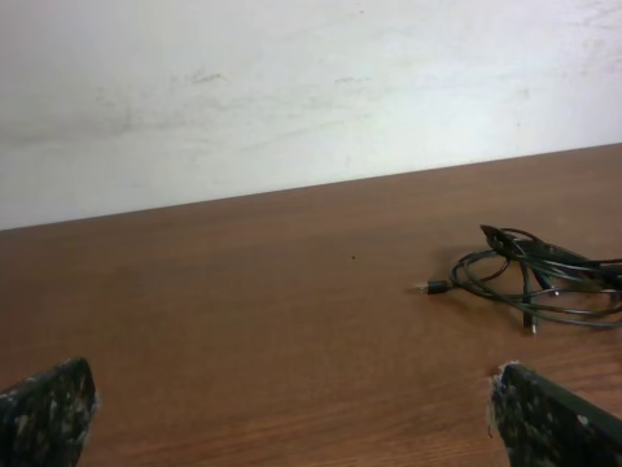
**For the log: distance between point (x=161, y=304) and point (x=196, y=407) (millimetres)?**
138

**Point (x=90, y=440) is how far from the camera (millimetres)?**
281

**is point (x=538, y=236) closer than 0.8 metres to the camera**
Yes

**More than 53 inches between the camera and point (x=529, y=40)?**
No

